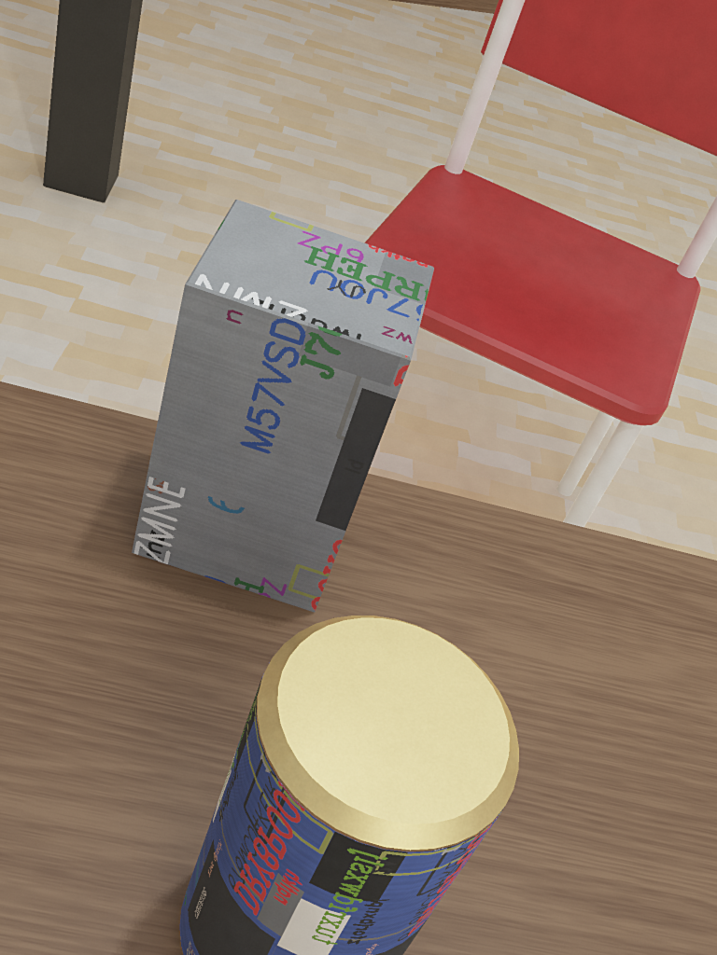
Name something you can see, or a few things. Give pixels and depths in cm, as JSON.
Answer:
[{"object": "box", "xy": [276, 401], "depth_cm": 37.5}]

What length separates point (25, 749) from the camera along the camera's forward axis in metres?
0.364

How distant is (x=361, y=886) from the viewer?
0.827ft

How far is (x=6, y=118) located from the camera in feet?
7.606

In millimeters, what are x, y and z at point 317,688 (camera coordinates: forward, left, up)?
(261, 10, -51)

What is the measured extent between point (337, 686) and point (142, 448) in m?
0.246

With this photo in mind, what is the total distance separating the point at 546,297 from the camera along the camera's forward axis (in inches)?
57.18

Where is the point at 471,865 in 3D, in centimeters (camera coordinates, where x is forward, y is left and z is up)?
(37.8, -3.9, -13.4)

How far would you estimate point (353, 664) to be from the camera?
0.269 meters

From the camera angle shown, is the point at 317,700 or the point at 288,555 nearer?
the point at 317,700

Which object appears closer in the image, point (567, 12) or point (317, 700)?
point (317, 700)

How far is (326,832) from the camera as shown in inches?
9.55

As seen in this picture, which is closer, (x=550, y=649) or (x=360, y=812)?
(x=360, y=812)

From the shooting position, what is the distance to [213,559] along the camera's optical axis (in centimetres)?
43.0

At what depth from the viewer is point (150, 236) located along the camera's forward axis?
2144 mm

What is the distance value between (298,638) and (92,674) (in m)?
0.146

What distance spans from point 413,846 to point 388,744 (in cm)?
2.4

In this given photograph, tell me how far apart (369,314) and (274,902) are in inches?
7.42
